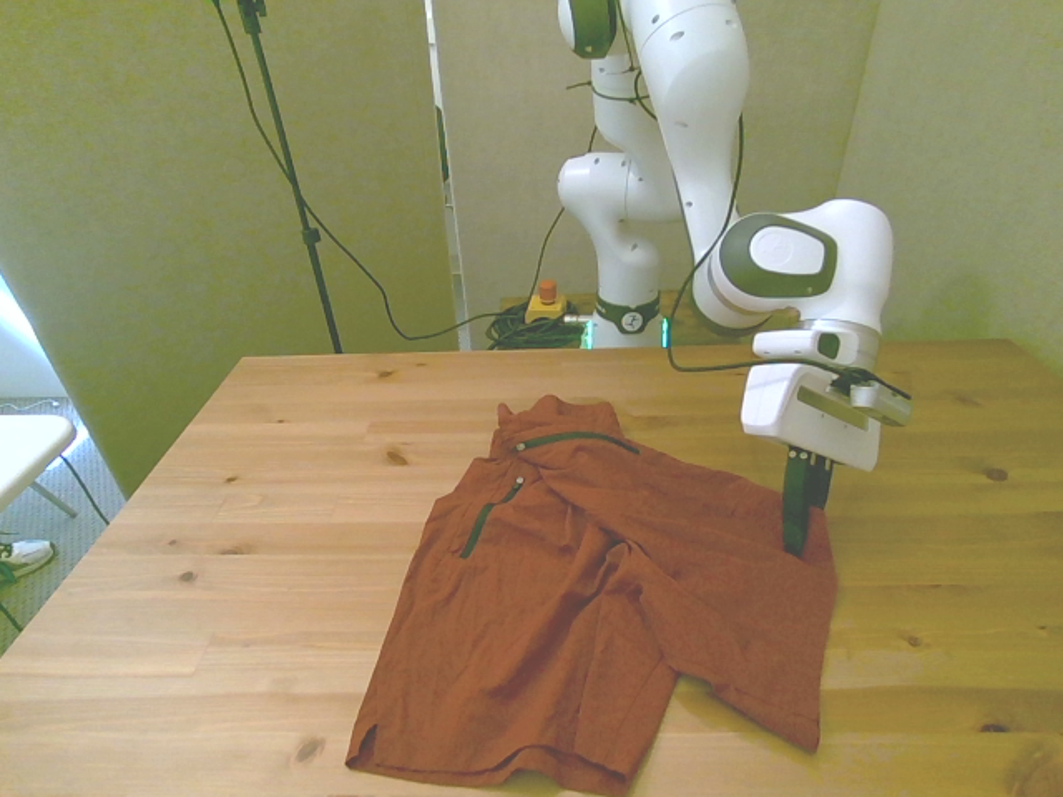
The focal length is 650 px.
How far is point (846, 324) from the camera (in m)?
0.609
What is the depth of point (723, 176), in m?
0.743
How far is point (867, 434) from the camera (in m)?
0.665
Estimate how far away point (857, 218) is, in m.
0.626
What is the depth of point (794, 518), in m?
0.619
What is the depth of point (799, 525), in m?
0.615
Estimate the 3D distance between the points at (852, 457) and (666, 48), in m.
0.462
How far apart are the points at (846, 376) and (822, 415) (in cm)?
4.4
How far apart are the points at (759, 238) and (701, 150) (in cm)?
16.9
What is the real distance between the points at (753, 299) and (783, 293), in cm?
2.7
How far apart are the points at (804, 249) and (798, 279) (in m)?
0.029
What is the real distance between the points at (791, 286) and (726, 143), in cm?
21.0
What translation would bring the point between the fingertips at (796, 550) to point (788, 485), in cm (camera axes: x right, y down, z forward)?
-0.8, -6.2, 0.1
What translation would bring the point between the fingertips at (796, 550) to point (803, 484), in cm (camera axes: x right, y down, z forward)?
0.2, -6.5, -1.1
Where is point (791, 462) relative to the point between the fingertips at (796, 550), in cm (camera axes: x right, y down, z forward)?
-0.5, -8.5, -0.1
